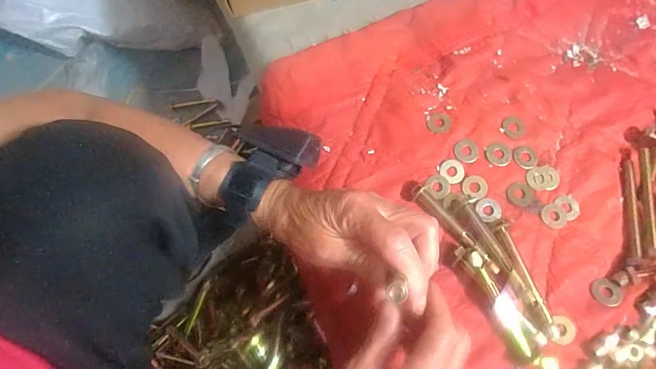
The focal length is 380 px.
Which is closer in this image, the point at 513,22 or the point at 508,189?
the point at 508,189

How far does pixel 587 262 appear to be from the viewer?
359 millimetres

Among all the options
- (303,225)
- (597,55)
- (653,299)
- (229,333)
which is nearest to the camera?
(303,225)

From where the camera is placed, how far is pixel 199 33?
2.904 ft

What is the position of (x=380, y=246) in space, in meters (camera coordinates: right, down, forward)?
(0.032, 0.037, 0.231)

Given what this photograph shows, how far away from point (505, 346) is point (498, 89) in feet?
0.833

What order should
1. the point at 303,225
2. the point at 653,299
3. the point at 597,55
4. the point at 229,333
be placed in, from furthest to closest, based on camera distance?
the point at 229,333 → the point at 597,55 → the point at 653,299 → the point at 303,225

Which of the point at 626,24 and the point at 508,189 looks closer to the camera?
the point at 508,189

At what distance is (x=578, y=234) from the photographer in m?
0.366

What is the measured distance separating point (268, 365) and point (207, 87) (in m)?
0.654

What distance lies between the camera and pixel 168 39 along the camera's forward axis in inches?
34.83

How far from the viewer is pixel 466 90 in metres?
0.410

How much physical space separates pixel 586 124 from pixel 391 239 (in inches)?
11.76

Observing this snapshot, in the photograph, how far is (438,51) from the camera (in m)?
0.420

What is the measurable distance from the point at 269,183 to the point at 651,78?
0.426m

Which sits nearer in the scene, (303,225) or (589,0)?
(303,225)

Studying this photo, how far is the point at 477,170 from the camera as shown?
38.3cm

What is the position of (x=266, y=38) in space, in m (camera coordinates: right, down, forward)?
(-0.070, -0.167, 0.441)

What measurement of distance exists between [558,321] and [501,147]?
0.170 m

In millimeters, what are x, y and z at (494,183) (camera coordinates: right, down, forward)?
(165, -1, 380)

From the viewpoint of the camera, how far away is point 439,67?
0.418m

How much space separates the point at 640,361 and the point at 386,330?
23.9 cm

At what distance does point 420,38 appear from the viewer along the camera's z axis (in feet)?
1.398
